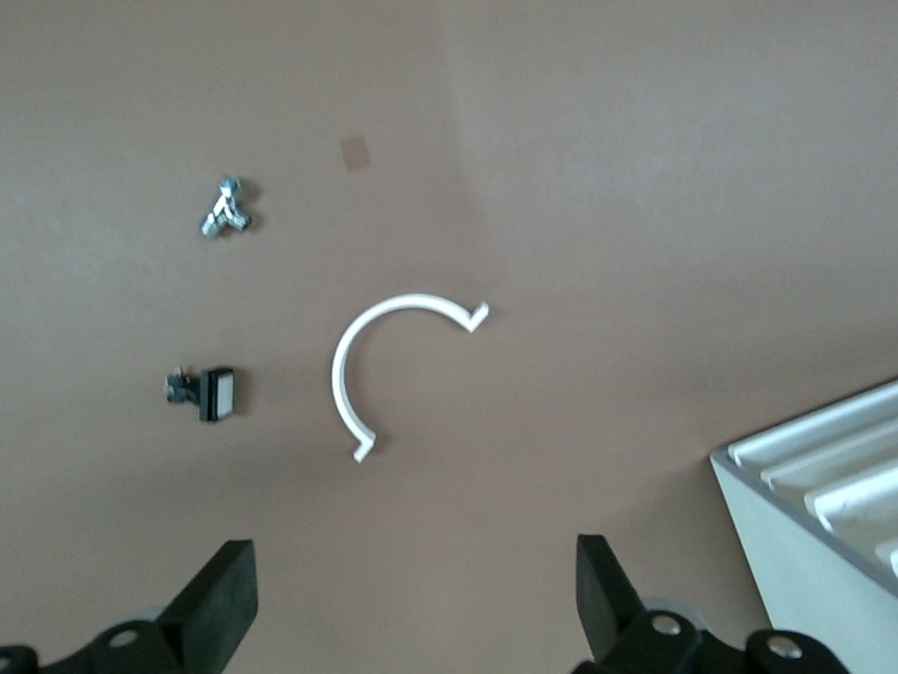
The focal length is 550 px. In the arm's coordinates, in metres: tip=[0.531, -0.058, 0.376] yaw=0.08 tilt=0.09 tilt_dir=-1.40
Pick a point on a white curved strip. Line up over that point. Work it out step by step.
White curved strip: pixel (469, 319)
Where the gripper would land: (439, 335)
Gap right in the image ≈ 0.030 m
Gap up in the image ≈ 0.018 m
Image right, in the arm's axes = (cos(yaw), sin(yaw)) = (cos(0.08), sin(0.08)) = (0.997, 0.080)
Image up, in the arm's axes = (-sin(yaw), cos(yaw)) = (-0.080, 0.997)
Move = gap right × image right + gap up × image up = 0.030 × (0.997, 0.080) + 0.018 × (-0.080, 0.997) = (0.028, 0.020) m
Goal = tip + move = (0.531, -0.058) + (0.028, 0.020) = (0.559, -0.038) m
Length of the move = √(0.028² + 0.020²) = 0.034 m
Lined up before moving (within 0.02 m)? 0.034 ≥ 0.02, so no
